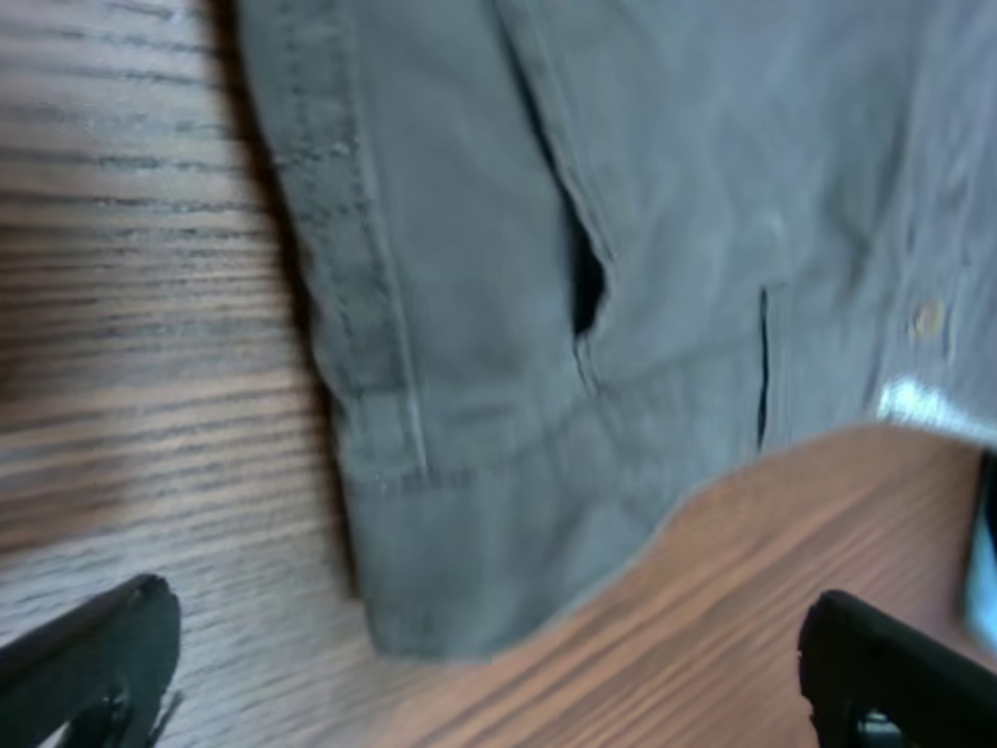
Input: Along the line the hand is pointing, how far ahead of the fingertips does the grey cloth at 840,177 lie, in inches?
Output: 5.9
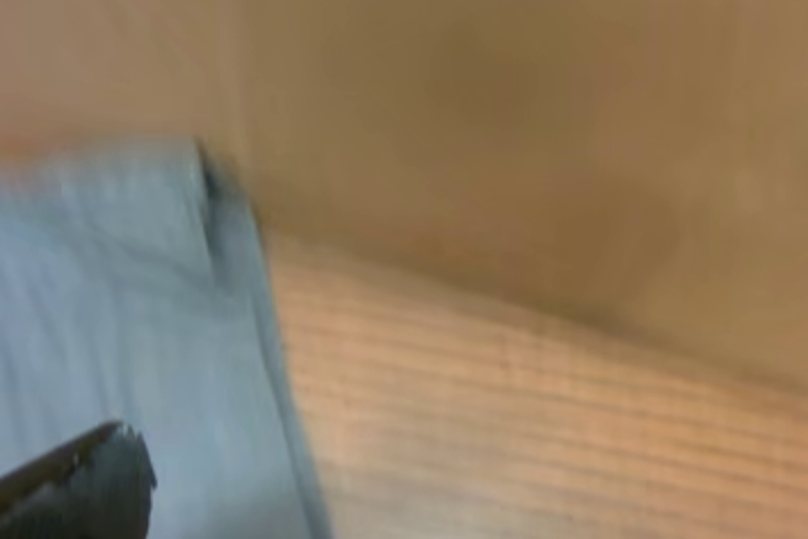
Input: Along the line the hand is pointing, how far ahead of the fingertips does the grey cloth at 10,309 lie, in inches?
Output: 5.2
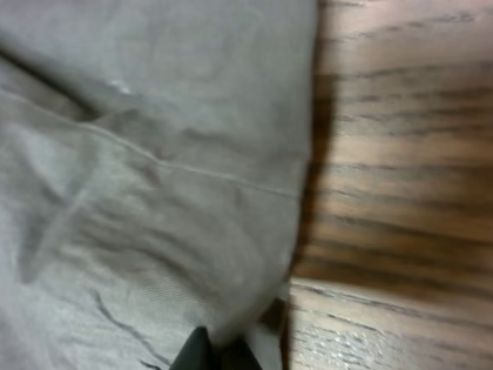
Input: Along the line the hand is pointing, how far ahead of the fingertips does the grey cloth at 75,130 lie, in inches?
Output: 2.3
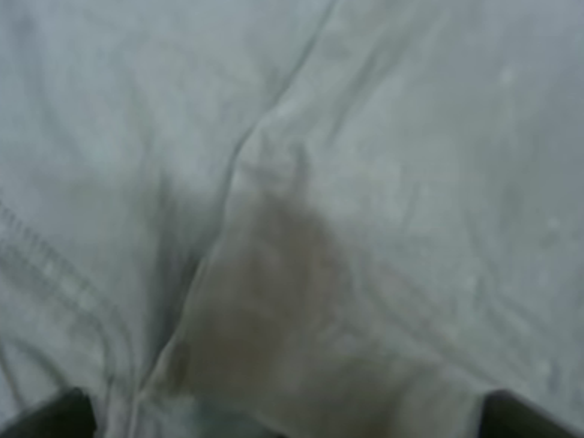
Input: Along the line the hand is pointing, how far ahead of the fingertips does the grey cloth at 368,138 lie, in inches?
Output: 3.8
